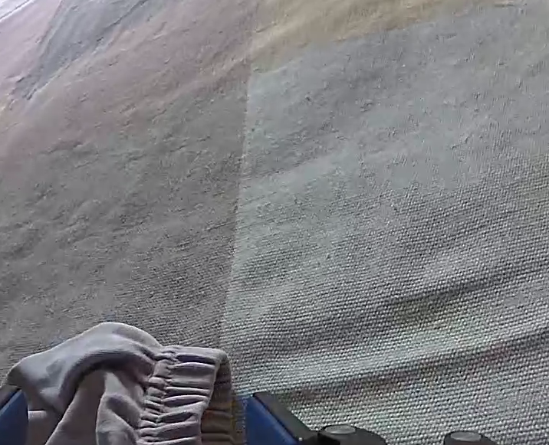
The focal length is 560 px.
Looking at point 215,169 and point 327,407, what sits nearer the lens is point 327,407.
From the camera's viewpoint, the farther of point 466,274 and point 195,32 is point 195,32.
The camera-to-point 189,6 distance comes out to 416 mm.
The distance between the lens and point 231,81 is 318 mm.
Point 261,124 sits 280 mm from the camera.
